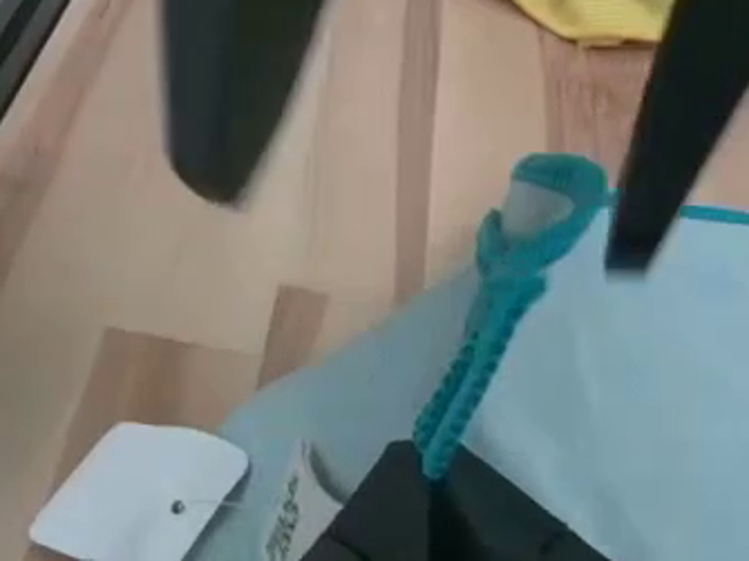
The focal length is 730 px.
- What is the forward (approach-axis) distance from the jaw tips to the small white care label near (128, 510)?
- about 52 millimetres
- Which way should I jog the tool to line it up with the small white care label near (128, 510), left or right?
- left
